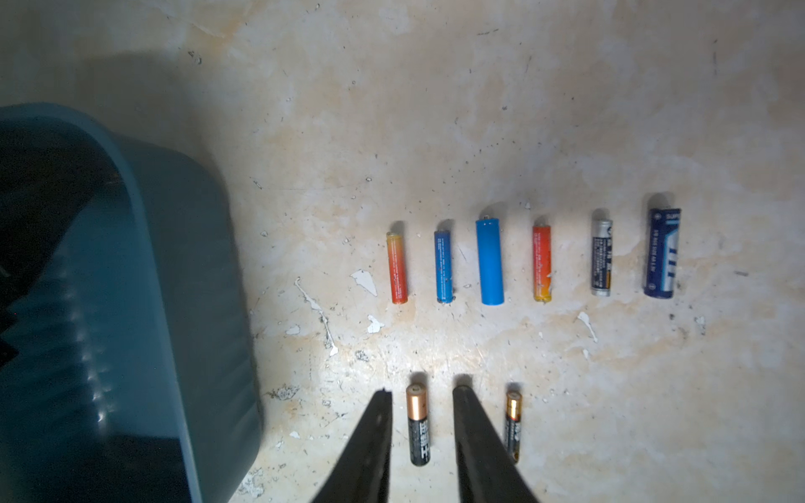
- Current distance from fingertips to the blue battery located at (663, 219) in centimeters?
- approx. 16.5 cm
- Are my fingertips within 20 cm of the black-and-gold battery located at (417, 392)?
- yes
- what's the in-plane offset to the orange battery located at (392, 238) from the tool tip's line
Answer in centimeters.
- 1.2 cm left, then 1.4 cm up
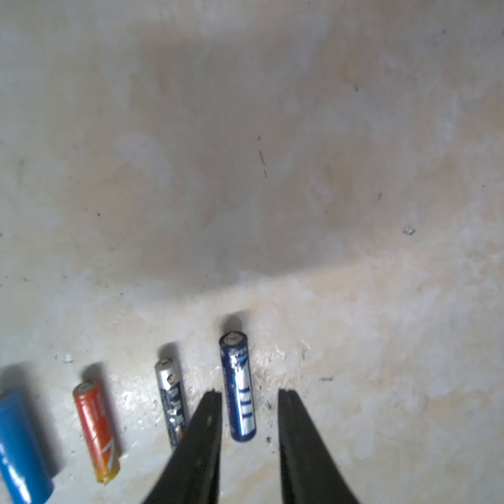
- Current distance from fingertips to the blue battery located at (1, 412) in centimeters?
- approx. 9.6 cm
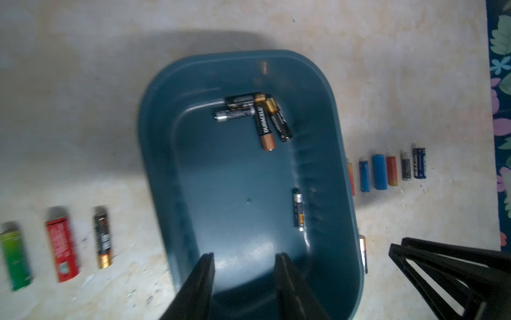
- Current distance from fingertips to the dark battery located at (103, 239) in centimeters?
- approx. 13.7 cm
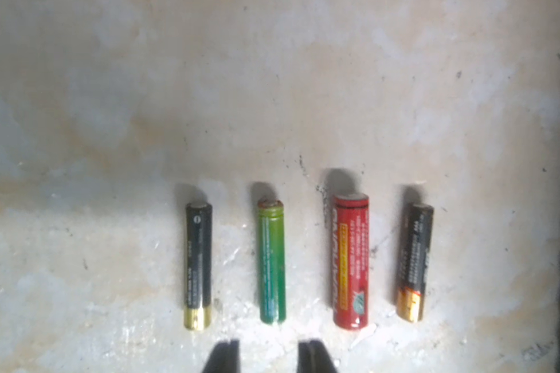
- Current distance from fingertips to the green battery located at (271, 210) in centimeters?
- approx. 5.2 cm
